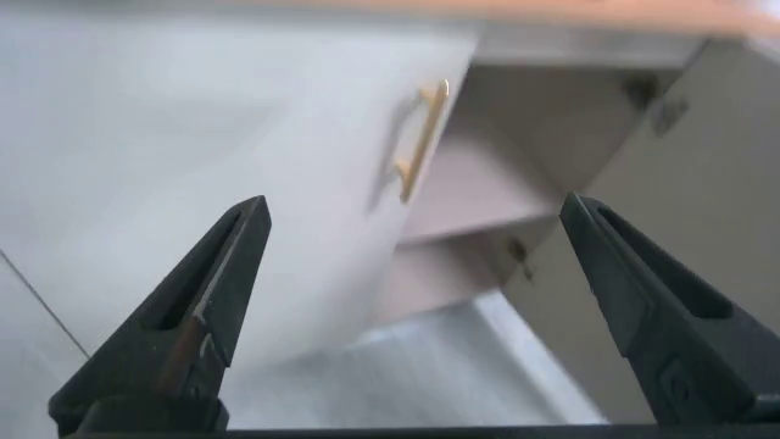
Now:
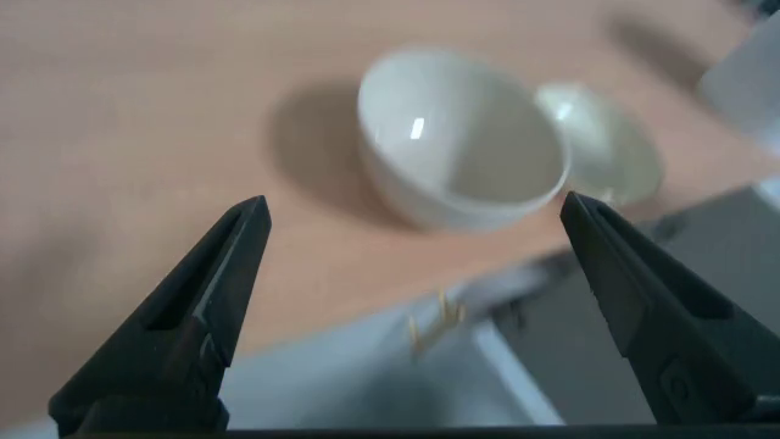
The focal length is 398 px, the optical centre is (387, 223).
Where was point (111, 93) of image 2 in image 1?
out of view
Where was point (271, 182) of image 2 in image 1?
out of view
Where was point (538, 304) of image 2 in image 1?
[546, 249]
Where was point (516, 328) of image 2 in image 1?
[522, 283]
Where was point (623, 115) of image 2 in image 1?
out of view
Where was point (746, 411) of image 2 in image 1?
on the gripper
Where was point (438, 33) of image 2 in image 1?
out of view
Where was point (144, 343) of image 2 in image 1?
on the gripper
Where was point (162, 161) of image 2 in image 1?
out of view
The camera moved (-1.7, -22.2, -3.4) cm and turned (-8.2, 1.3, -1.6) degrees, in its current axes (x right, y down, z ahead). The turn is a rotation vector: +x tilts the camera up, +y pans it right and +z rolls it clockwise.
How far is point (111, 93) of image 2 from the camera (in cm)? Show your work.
In image 1: out of view, so can't triangulate
Estimated depth ≈ 26.4 cm
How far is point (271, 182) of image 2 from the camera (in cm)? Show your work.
In image 1: out of view, so can't triangulate
Estimated depth ≈ 25.8 cm
